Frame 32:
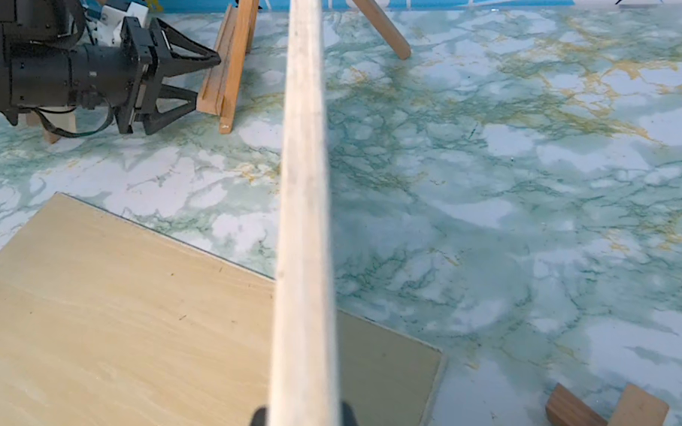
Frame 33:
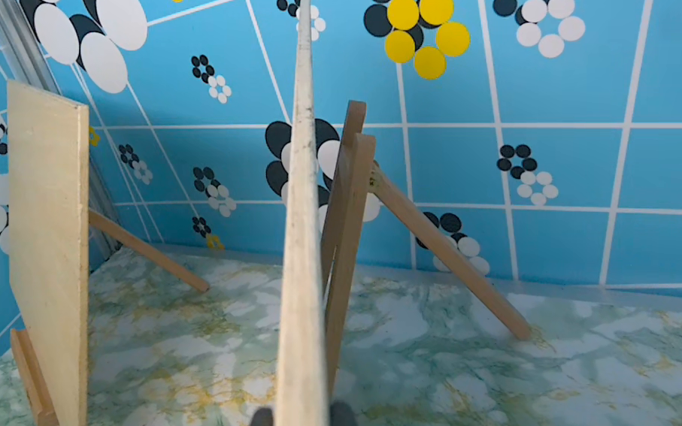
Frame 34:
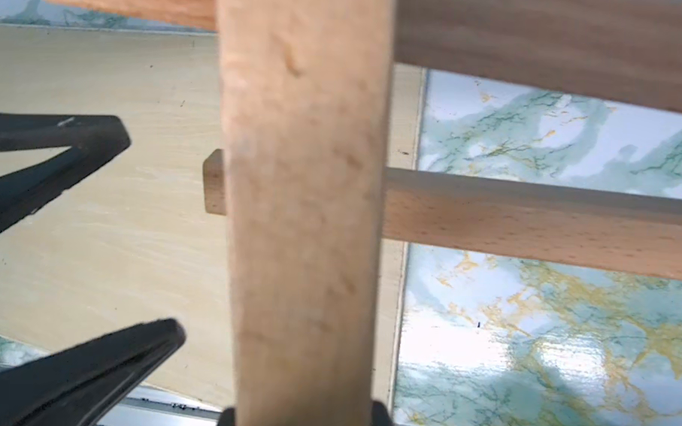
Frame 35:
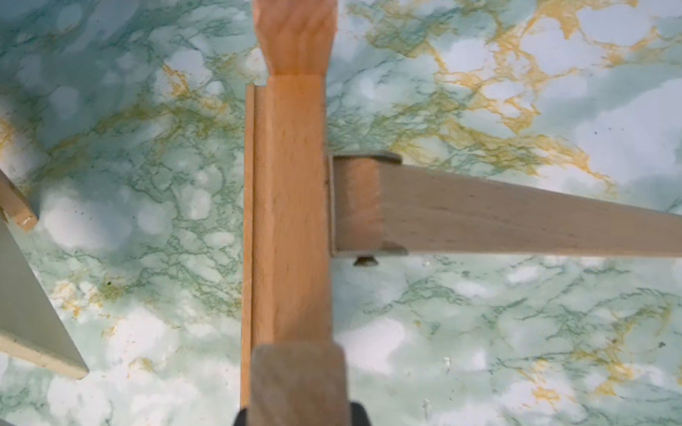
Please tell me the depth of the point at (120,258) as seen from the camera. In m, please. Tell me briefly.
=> Close to 0.364 m.
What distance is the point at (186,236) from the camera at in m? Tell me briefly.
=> 0.355 m, roughly.
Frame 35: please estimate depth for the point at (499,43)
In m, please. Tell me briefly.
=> It's roughly 0.327 m from the lens.
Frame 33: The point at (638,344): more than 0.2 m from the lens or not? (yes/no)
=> Yes
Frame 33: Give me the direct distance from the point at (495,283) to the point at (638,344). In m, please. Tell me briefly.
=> Approximately 0.138 m.
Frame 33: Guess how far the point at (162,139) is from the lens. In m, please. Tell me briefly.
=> It's 0.718 m away.
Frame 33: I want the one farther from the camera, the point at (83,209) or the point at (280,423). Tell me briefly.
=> Looks like the point at (83,209).
